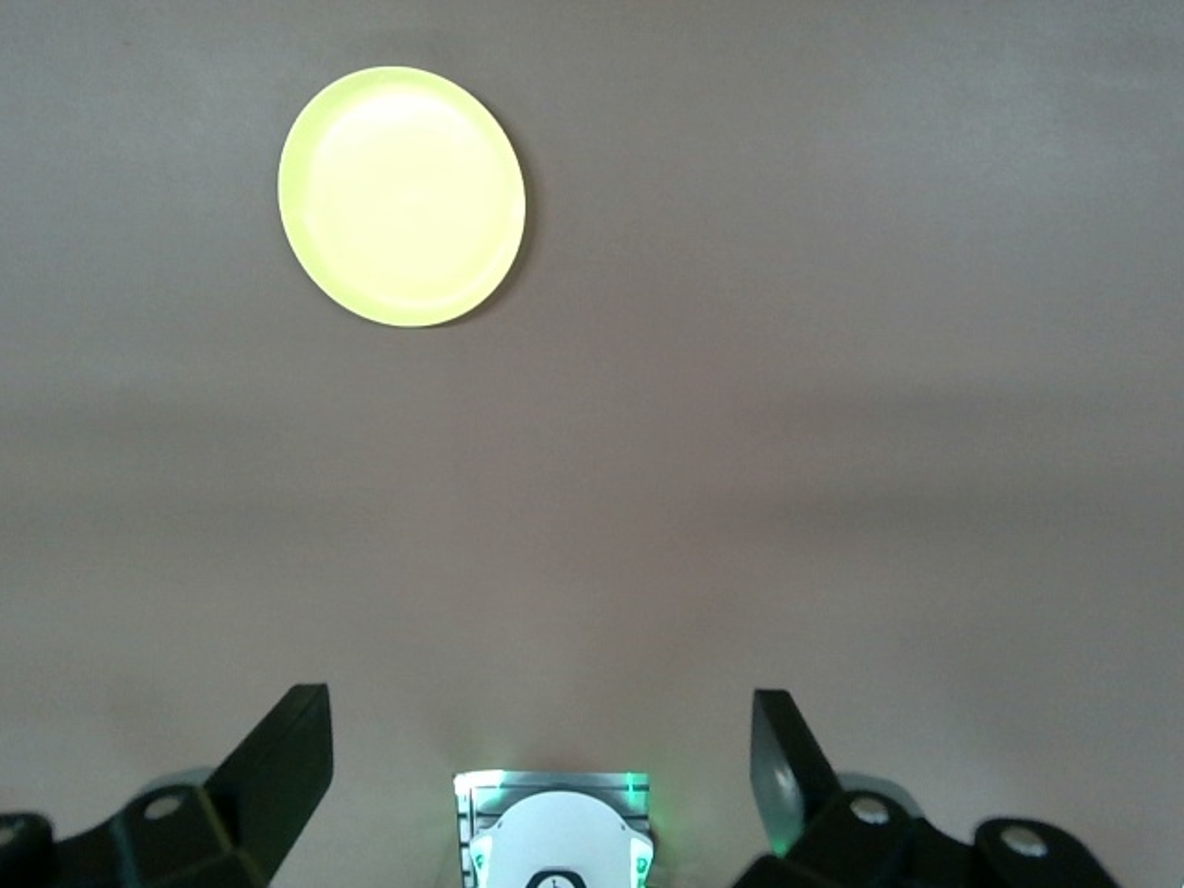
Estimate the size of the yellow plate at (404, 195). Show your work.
Physical span ≈ 18.7 cm
Opposite edges: (402, 67), (402, 326)
Span in pixels = 326 - 67 = 259 px
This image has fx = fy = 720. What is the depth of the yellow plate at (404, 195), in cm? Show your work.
Distance = focal length × physical span / span in pixels = 720 × 18.7 / 259 = 52.0 cm
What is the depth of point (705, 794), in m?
0.72
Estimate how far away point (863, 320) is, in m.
0.57
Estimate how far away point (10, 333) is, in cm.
58.4
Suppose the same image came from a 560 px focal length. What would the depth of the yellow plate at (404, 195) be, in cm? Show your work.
Distance = focal length × physical span / span in pixels = 560 × 18.7 / 259 = 40.4 cm
